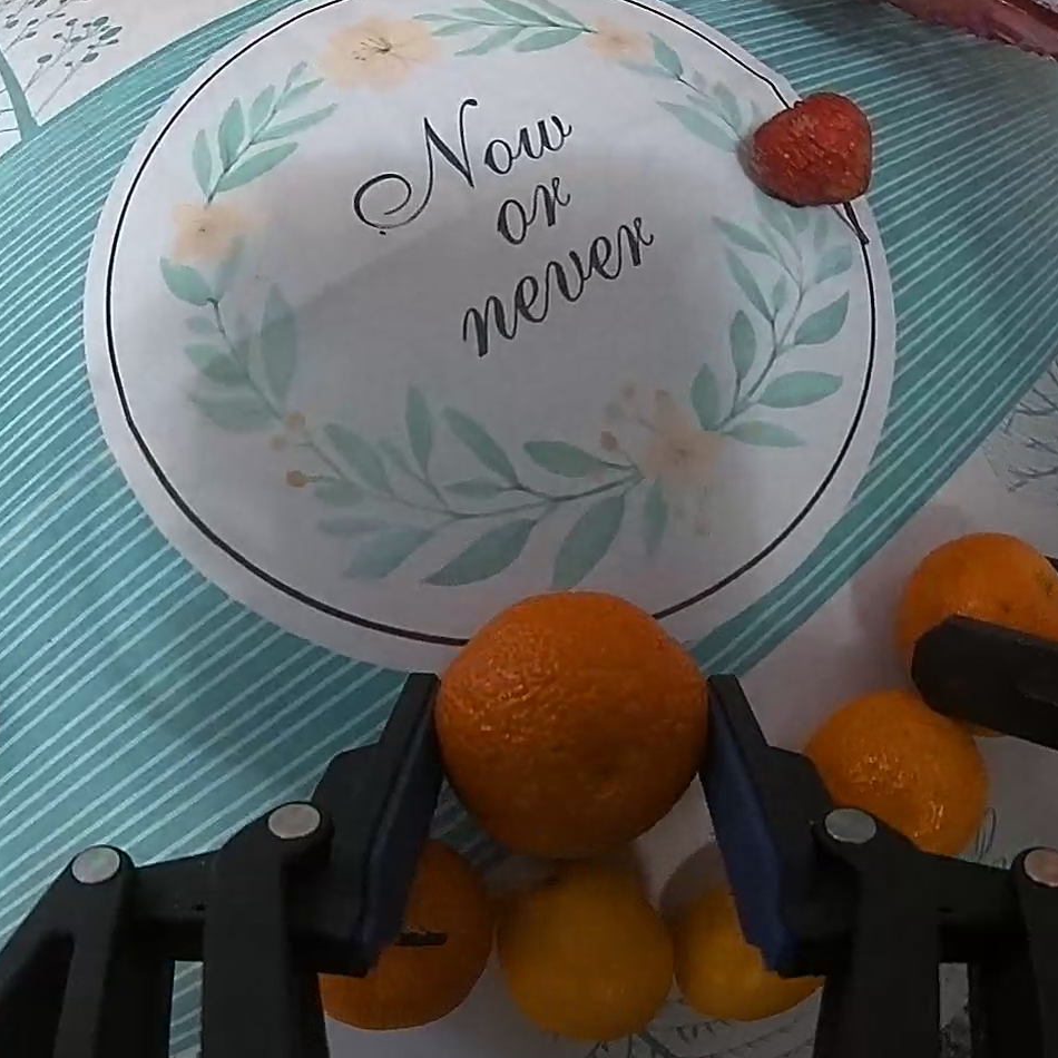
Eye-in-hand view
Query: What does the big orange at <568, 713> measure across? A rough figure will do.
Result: 41 mm
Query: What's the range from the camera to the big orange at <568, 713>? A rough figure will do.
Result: 94 mm
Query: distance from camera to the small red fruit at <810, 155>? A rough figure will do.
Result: 136 mm
